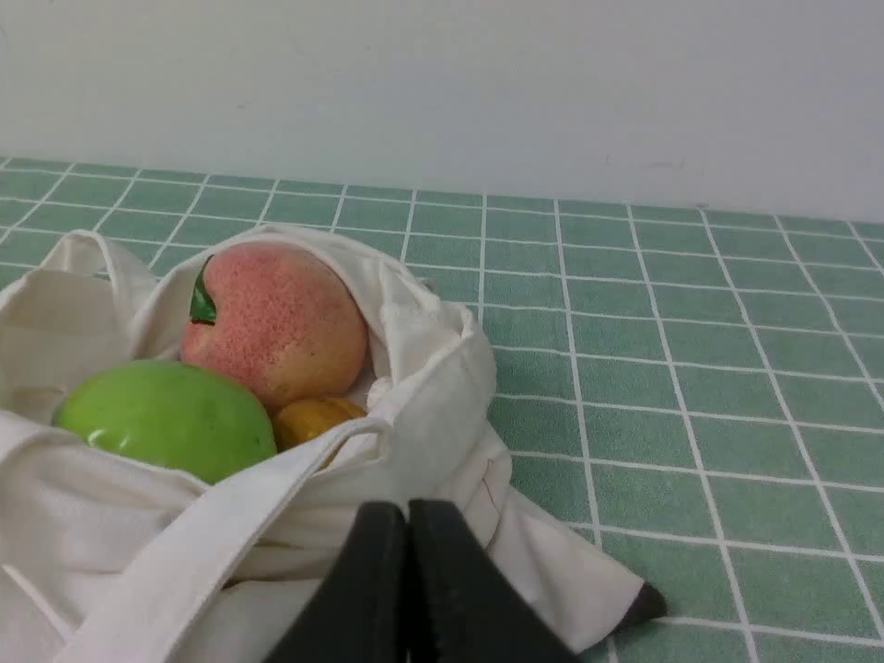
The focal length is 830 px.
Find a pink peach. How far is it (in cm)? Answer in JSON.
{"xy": [274, 319], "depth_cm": 33.1}
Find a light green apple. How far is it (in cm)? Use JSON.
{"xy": [168, 418], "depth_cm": 27.3}
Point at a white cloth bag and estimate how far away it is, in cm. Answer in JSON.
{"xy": [78, 535], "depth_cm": 24.6}
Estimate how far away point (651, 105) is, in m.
0.540
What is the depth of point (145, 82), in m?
0.557
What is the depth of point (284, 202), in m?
0.574
